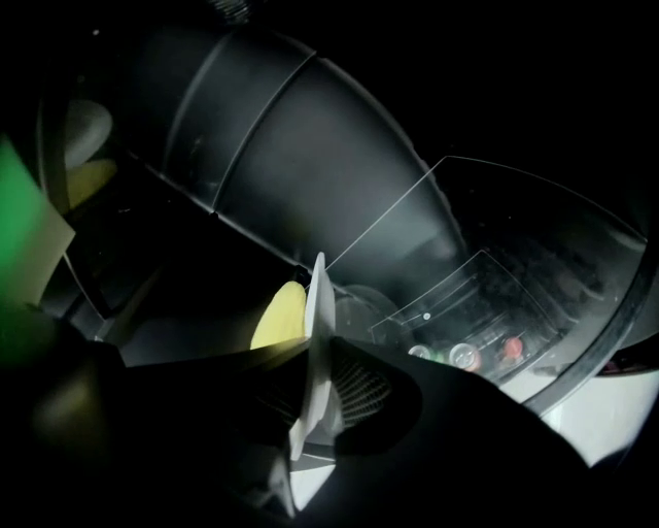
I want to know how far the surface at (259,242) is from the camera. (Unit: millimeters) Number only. 250
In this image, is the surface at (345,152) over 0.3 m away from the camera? no
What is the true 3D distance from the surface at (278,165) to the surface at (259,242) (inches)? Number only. 5.0
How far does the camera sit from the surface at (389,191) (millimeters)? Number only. 211
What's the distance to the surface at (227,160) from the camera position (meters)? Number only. 0.176
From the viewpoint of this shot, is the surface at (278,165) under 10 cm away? no
